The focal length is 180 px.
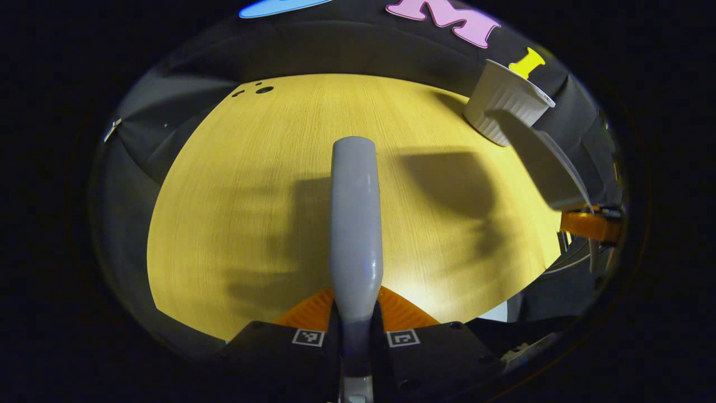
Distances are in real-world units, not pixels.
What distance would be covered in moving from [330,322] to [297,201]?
0.425 feet

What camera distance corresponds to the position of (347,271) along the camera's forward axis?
9.1 centimetres

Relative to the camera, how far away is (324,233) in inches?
6.31

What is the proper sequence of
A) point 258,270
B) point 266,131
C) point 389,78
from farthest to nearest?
point 389,78 > point 266,131 > point 258,270

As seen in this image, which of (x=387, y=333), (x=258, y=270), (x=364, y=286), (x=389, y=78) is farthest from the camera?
(x=389, y=78)

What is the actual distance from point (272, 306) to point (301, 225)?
3.68 inches

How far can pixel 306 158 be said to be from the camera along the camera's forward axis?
19.5 cm

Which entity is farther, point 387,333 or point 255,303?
point 255,303

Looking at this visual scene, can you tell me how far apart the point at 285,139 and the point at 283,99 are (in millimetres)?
134

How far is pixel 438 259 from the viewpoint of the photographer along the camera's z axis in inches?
6.26

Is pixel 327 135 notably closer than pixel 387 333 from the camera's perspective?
No

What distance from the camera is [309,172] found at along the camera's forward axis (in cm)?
18.7

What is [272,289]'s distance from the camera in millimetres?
131

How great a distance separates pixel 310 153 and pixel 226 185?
11.1cm

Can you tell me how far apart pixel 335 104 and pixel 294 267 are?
270 mm

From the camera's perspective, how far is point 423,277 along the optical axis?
150mm

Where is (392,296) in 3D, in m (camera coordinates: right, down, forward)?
(0.025, 0.074, 0.109)

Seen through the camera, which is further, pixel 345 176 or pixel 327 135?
pixel 327 135

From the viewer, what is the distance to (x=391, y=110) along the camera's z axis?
0.256 meters

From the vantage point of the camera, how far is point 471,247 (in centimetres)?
16.8

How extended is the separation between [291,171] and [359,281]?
15.0cm

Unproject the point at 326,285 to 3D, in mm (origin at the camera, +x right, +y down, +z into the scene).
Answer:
(-27, 80, 138)

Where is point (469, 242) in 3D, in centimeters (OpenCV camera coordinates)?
(12.7, 4.9, 17.0)
